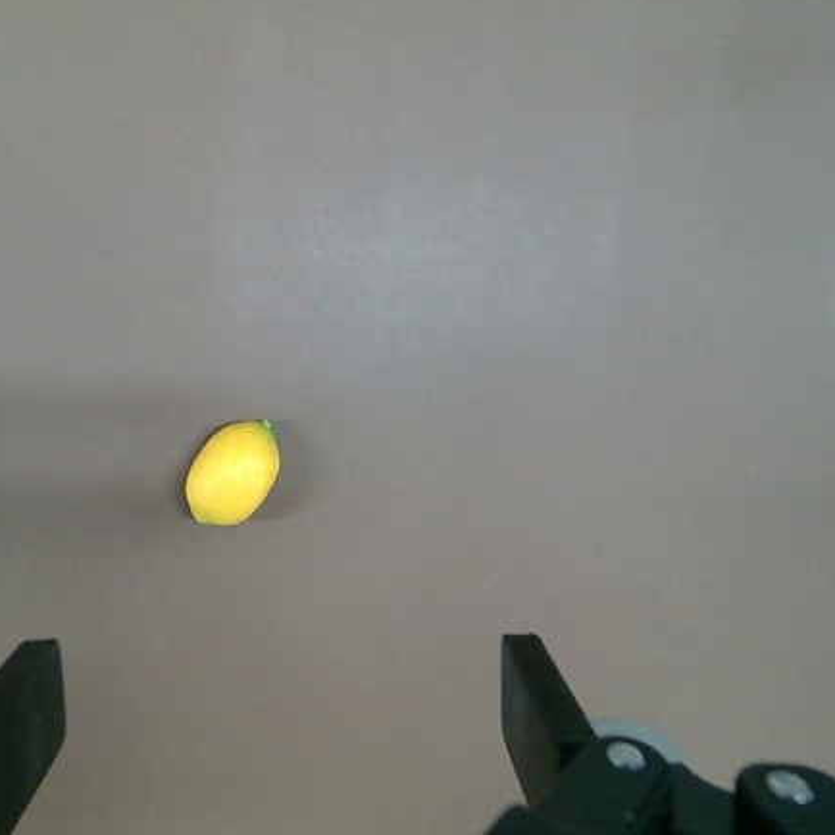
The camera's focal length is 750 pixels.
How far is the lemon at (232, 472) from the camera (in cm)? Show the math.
True size ≈ 9.2 cm
Opposite edges: (200, 522), (267, 421)
Size in pixels = √((267 - 200)² + (522 - 421)²) = 121 px
Distance from the camera = focal length · true size / size in pixels = 750 · 9.2 / 121 = 57.0 cm
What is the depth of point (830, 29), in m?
0.614
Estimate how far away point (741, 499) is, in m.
0.644
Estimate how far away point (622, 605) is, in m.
0.645
